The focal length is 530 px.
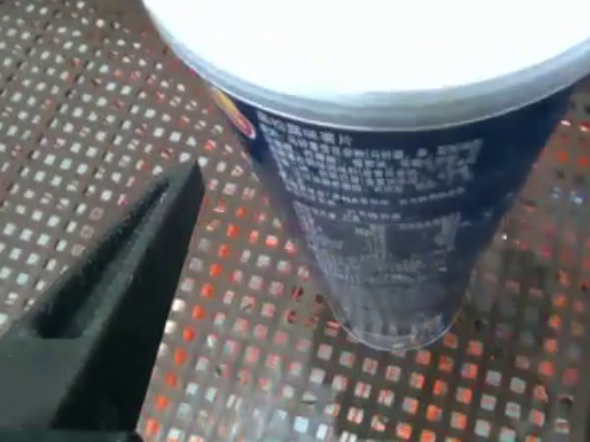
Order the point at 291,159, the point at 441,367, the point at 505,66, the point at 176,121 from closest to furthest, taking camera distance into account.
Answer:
the point at 505,66 → the point at 291,159 → the point at 441,367 → the point at 176,121

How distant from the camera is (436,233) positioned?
0.328 ft

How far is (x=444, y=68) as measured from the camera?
0.061 meters

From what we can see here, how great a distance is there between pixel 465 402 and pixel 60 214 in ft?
0.763

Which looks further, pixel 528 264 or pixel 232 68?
pixel 528 264

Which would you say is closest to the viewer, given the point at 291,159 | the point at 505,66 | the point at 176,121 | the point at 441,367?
the point at 505,66

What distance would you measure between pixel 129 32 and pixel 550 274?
0.925 feet

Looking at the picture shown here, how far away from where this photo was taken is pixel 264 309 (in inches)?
10.55

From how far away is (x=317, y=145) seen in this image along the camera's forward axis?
0.248ft

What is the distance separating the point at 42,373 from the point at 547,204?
0.243 meters

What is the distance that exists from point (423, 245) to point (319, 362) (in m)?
0.161

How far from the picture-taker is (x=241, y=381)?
0.256 metres

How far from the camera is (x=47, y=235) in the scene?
30.6 centimetres

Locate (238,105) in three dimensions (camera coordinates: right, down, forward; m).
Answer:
(-0.008, -0.017, 0.077)

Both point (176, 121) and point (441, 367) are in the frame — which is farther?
point (176, 121)

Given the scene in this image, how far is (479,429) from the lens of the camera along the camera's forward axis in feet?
0.749

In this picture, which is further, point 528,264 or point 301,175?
point 528,264

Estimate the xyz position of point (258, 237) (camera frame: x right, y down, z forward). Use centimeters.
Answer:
(-1.8, 0.7, 28.0)

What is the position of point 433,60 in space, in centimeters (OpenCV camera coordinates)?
(1.6, -1.9, 6.1)

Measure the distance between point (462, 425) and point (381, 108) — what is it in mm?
206

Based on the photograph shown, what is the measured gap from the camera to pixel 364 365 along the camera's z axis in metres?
0.248

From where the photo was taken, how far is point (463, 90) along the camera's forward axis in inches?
2.40

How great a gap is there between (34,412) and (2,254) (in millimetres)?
262
